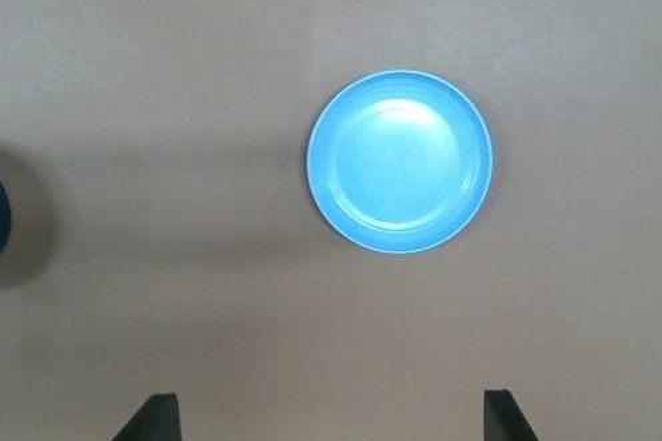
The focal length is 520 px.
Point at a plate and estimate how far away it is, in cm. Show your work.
Location: (399, 159)
Opposite edges: (307, 161), (491, 161)
Size in the image = 491 - 307 = 184 px
Real size ≈ 19.8 cm
Depth = focal length * real size / size in the image = 520 * 19.8 / 184 = 56.0 cm
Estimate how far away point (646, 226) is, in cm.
59.0
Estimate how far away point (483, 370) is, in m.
0.633
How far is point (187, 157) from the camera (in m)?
0.573
